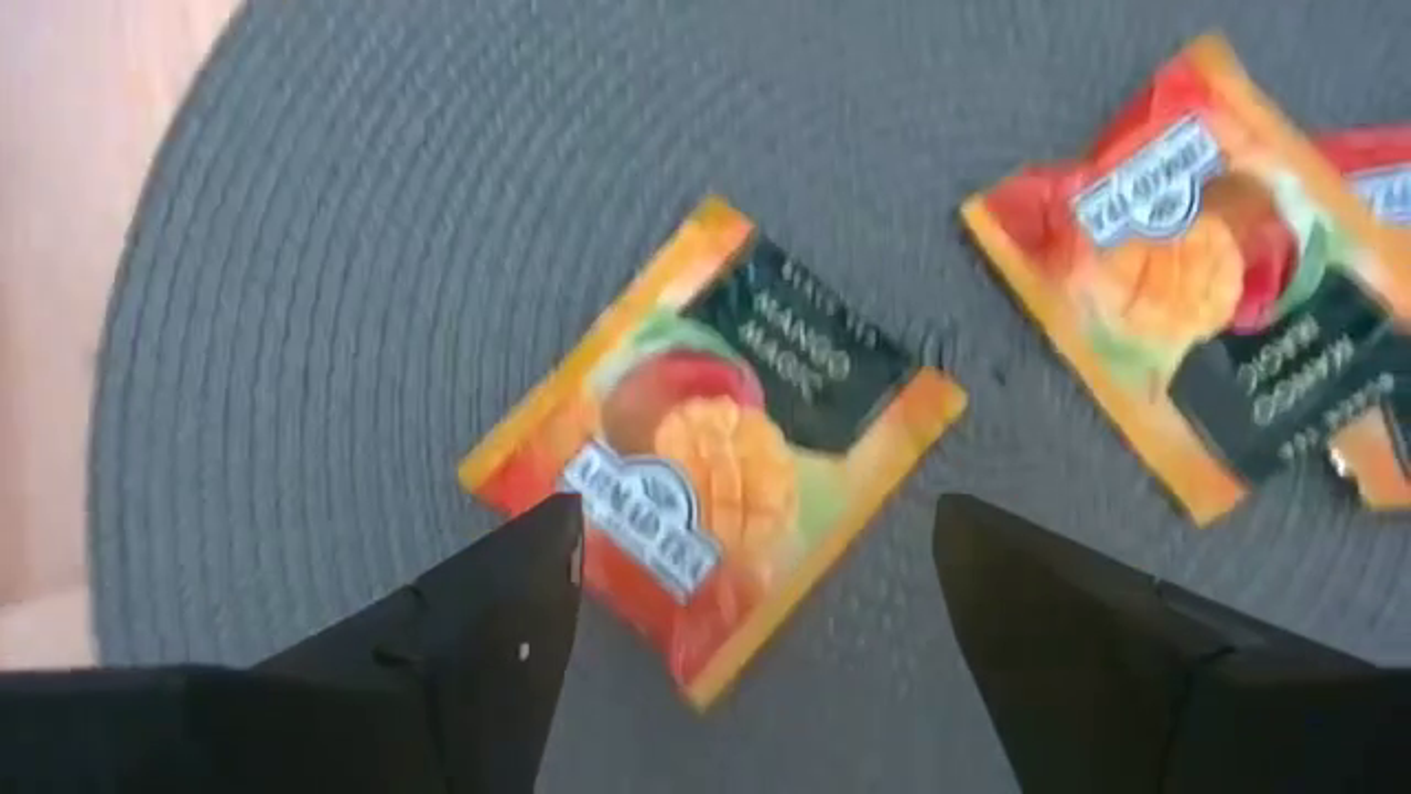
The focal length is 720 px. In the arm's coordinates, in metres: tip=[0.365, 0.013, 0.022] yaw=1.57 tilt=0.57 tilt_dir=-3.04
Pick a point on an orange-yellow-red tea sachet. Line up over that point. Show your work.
Orange-yellow-red tea sachet: at (737, 415)
Where the gripper would land: (765, 528)
Offset right in the picture ≈ -0.005 m
Offset up in the picture ≈ 0.021 m
Picture right, in the arm's axes = (cos(yaw), sin(yaw)) = (cos(1.57), sin(1.57)) = (0.001, 1.000)
Picture up, in the arm's axes = (-sin(yaw), cos(yaw)) = (-1.000, 0.001)
Move = offset right × picture right + offset up × picture up = -0.005 × (0.001, 1.000) + 0.021 × (-1.000, 0.001) = (-0.021, -0.005) m
Goal = tip + move = (0.365, 0.013) + (-0.021, -0.005) = (0.344, 0.008) m
Length of the move = √((-0.021)² + (-0.005)²) = 0.022 m
Lined up before the move (within 0.02 m)? 0.022 ≥ 0.02, so no
